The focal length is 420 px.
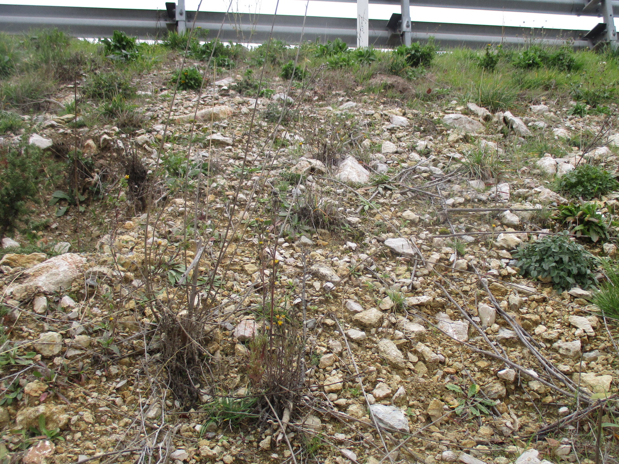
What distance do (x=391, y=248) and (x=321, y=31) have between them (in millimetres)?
4563

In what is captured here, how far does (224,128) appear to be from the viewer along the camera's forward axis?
3853 mm

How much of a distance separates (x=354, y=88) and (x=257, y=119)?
1437 mm

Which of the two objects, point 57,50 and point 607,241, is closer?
point 607,241

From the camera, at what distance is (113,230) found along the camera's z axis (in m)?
2.49

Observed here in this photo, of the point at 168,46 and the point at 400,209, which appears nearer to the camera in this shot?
the point at 400,209

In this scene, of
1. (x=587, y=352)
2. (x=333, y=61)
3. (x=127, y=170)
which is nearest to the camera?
(x=587, y=352)

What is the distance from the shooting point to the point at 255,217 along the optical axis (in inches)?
110

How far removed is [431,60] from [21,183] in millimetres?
4733

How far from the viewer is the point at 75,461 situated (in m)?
1.54

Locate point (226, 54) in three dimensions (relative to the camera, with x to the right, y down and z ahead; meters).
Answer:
(-1.04, -2.26, 5.37)

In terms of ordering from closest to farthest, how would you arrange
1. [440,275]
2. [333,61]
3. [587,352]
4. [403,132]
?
[587,352], [440,275], [403,132], [333,61]

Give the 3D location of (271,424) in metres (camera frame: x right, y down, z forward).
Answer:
(-0.15, 0.78, 1.71)

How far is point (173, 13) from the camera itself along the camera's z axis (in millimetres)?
5877

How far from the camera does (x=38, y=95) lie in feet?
13.8

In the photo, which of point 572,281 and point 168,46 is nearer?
point 572,281

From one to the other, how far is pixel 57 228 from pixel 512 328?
9.34ft

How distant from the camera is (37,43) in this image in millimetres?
5078

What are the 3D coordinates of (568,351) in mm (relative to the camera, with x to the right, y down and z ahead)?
(1274, 590, 1986)

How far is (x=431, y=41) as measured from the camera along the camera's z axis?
18.5 ft

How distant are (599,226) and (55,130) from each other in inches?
168

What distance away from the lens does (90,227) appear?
9.29ft

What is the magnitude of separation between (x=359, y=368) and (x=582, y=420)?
95 centimetres
